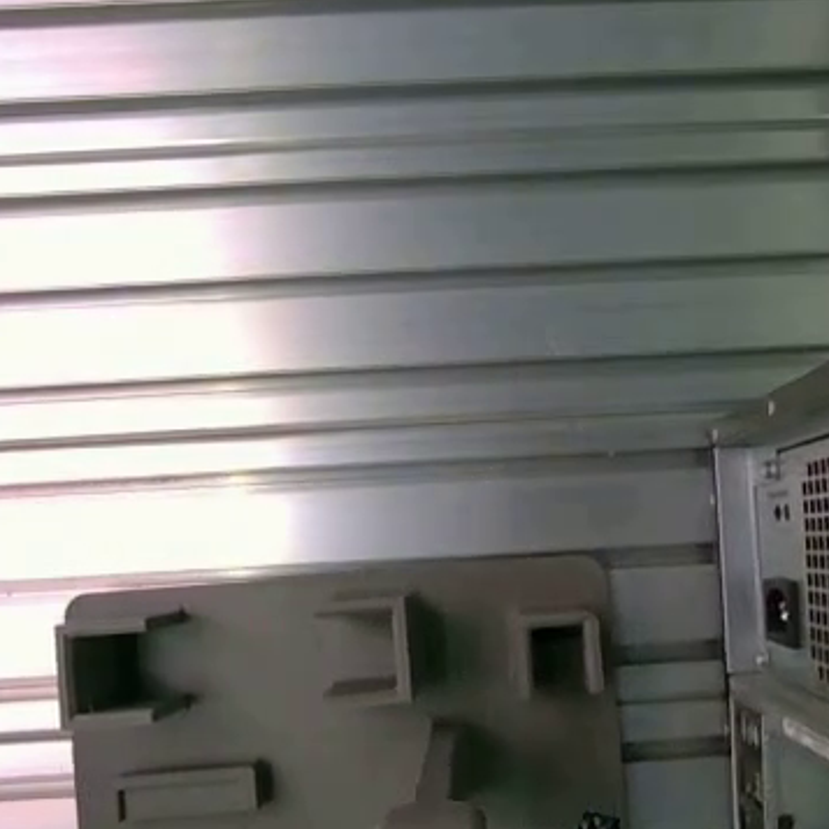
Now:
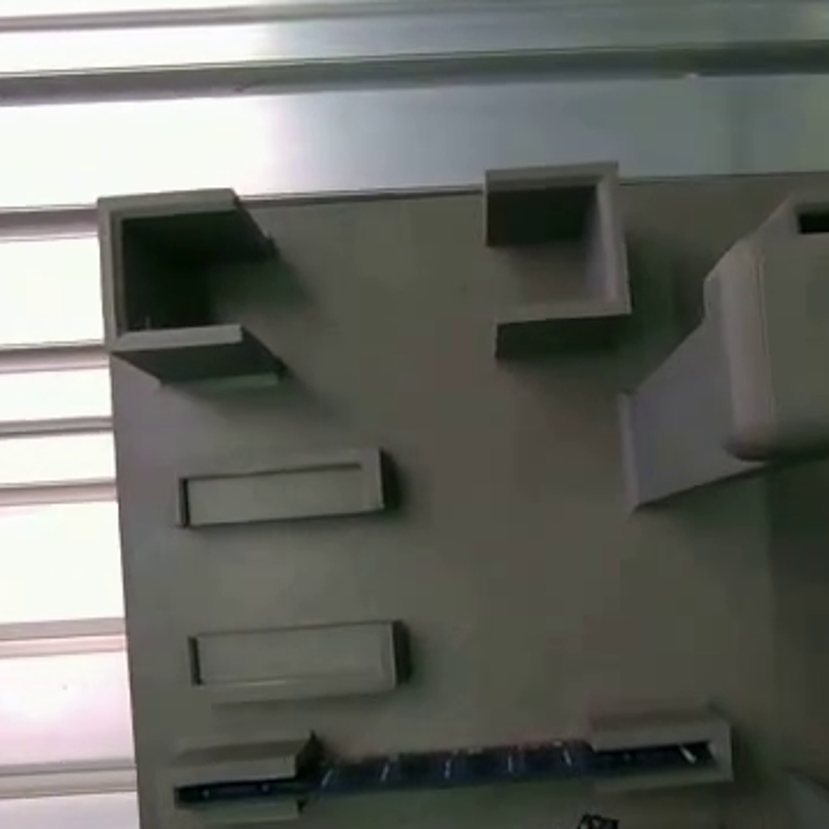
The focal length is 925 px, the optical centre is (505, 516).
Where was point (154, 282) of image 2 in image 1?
[96, 669]
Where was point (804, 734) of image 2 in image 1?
out of view
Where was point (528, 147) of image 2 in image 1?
[366, 535]
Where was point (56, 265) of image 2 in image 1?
[33, 622]
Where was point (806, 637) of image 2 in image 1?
out of view
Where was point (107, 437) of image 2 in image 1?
[70, 745]
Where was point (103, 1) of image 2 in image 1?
[64, 429]
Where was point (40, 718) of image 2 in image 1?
out of view
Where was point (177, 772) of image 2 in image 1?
out of view
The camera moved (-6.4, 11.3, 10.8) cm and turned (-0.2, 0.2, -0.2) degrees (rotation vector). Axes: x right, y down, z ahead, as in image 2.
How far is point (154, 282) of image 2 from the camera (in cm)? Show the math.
Same point in image 1: (96, 669)
Lens distortion: small
With the camera's turn undone = (96, 669) rotated by (0.2, -0.2, 0.2) degrees = (92, 664)
Shift in y = 664 − 282 = 382 px
Pixels from centre = 664 − 516 = 148 px
Depth = (focal length × move down − pixels from centre × move ahead) ÷ shift = (925 × 11.3 − 148 × 10.8) ÷ 382 = (10452.5 − 1598.4) ÷ 382 = 8854.1 ÷ 382 = 23.2 cm
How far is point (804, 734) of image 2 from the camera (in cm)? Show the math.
Same point in image 1: out of view, so can't triangulate
Depth by eye ≈ 25.7 cm
